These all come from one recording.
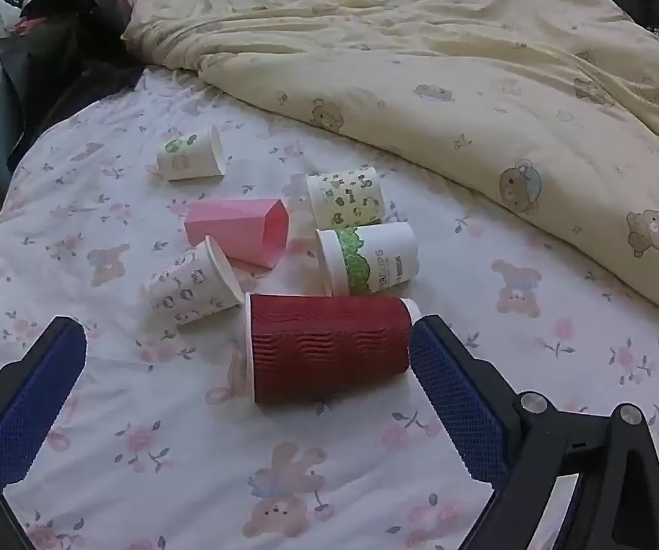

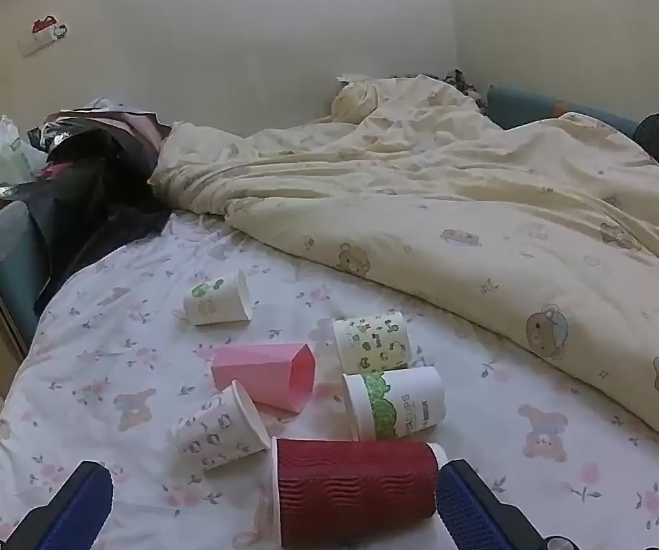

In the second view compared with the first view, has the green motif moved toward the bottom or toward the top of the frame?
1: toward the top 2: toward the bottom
2: toward the bottom
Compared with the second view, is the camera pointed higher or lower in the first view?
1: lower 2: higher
1: lower
